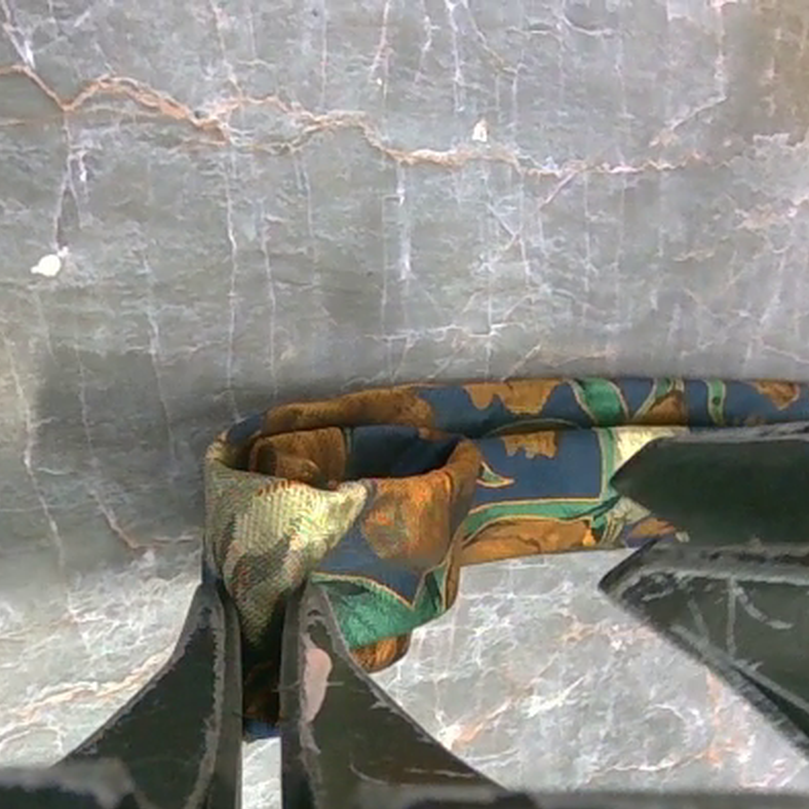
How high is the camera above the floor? About 5.9 inches.
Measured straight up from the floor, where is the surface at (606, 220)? About 0.0 inches.
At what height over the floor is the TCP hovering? About 1.4 inches.
